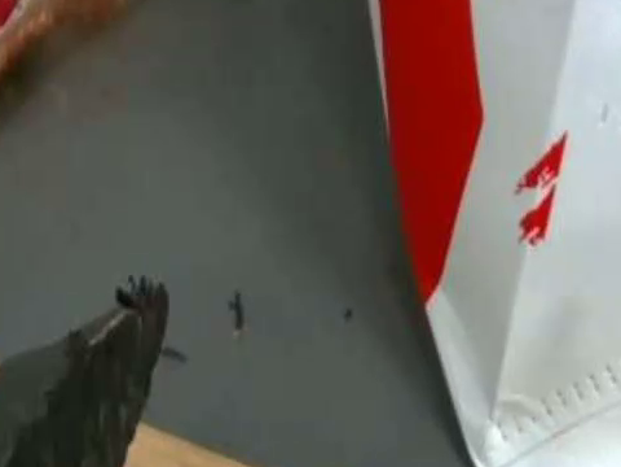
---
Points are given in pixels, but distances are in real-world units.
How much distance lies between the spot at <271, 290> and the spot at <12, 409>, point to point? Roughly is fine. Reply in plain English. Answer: Taking depth into account, the spot at <271, 290> and the spot at <12, 409> are 156 millimetres apart.
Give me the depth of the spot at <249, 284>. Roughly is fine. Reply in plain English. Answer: The depth of the spot at <249, 284> is 240 millimetres.
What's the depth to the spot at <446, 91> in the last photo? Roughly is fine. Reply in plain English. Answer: The camera is separated from the spot at <446, 91> in the last photo by 165 millimetres.
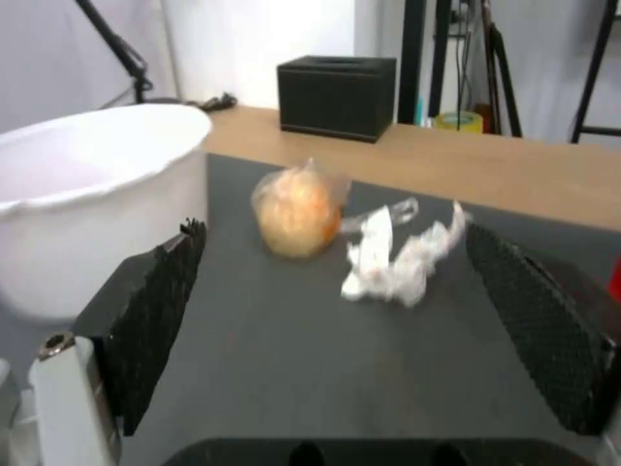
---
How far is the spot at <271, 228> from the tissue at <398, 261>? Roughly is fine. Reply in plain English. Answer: The 3D distance between the spot at <271, 228> and the tissue at <398, 261> comes to 115 millimetres.
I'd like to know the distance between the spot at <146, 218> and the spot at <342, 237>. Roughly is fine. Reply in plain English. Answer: The vector from the spot at <146, 218> to the spot at <342, 237> has a length of 174 millimetres.
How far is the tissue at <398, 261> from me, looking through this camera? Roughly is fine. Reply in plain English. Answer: The tissue at <398, 261> is at a depth of 243 millimetres.
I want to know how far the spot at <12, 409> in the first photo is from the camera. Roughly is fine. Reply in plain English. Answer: The depth at the spot at <12, 409> in the first photo is 85 millimetres.
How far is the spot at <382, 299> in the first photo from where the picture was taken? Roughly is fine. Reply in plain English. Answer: Measured from the camera, the spot at <382, 299> in the first photo is 237 millimetres away.
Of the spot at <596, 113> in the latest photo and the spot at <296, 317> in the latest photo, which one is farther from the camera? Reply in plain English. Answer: From the camera's viewpoint, the farther of the spot at <296, 317> in the latest photo and the spot at <596, 113> in the latest photo is the spot at <596, 113> in the latest photo.
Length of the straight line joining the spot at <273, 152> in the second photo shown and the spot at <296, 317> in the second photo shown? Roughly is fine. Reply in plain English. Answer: Straight-line distance, the spot at <273, 152> in the second photo shown to the spot at <296, 317> in the second photo shown: 319 millimetres.
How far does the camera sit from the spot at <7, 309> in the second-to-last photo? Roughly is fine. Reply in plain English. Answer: The distance between the lens and the spot at <7, 309> in the second-to-last photo is 230 millimetres.
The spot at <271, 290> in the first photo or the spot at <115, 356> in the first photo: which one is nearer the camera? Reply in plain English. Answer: Between the spot at <115, 356> in the first photo and the spot at <271, 290> in the first photo, the nearer to the camera turns out to be the spot at <115, 356> in the first photo.
